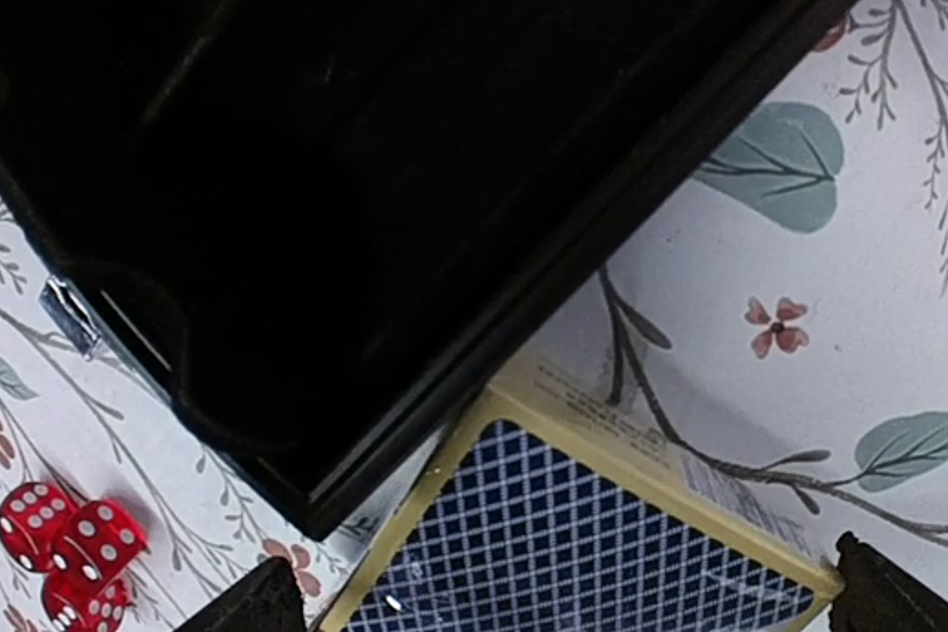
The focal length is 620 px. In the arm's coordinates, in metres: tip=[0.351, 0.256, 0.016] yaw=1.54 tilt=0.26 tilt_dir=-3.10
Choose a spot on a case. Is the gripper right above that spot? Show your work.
Case: at (327, 106)
Where the gripper would land: (568, 595)
Error right in the image ≈ -0.031 m
Error up in the image ≈ 0.078 m
Image right, in the arm's axes = (cos(yaw), sin(yaw)) = (cos(1.54), sin(1.54)) = (0.031, 1.000)
Image up, in the arm's axes = (-sin(yaw), cos(yaw)) = (-1.000, 0.031)
Move = error right · image right + error up · image up = -0.031 · (0.031, 1.000) + 0.078 · (-1.000, 0.031) = (-0.079, -0.029) m
Target = tip + move = (0.351, 0.256) + (-0.079, -0.029) = (0.272, 0.227) m
Length of the move = √((-0.079)² + (-0.029)²) = 0.084 m
Lined up (within 0.02 m)? 0.084 ≥ 0.02, so no
